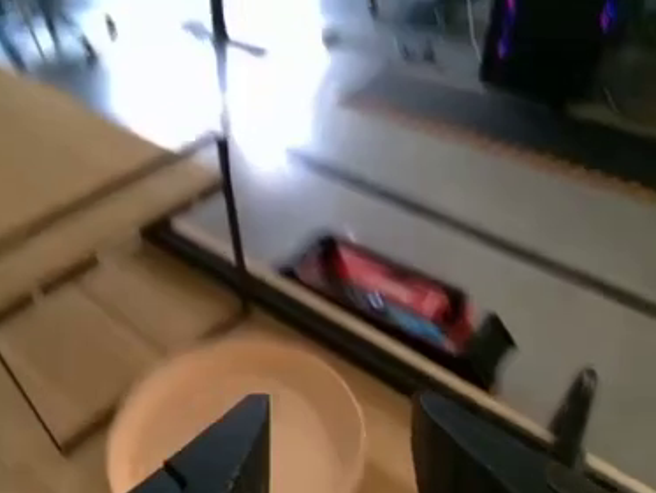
the peach plate @ column 312, row 437 less than 500 millimetres from the end effector fingertips
Write 1 for yes and 0 for no.
1

